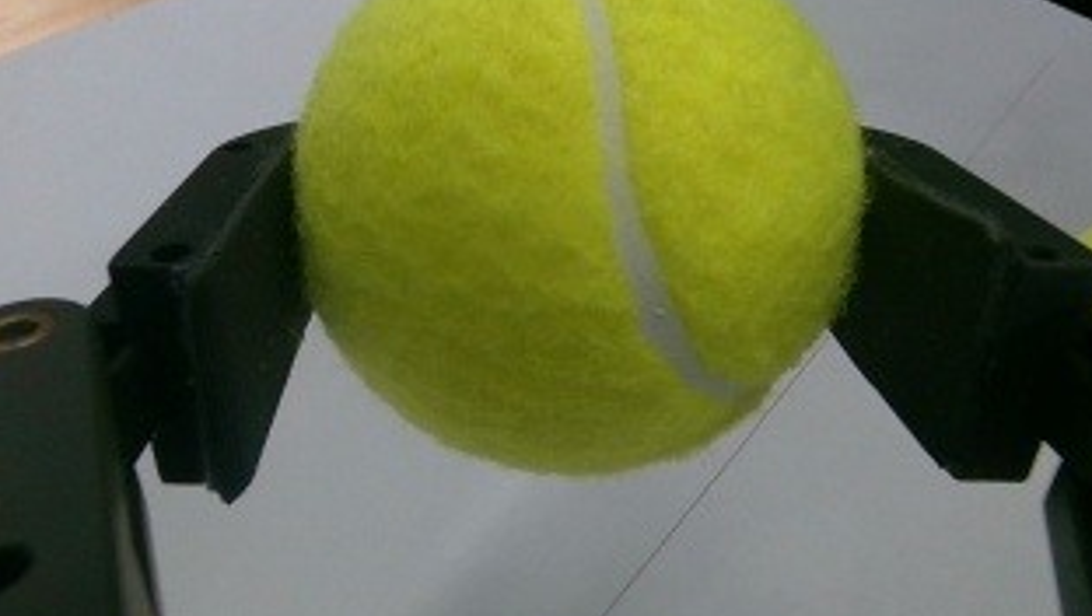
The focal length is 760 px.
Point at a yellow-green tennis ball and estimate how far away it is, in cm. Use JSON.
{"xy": [579, 173], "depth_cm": 5.8}
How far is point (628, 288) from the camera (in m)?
0.060
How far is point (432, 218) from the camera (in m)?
0.061
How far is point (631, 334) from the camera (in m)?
0.062
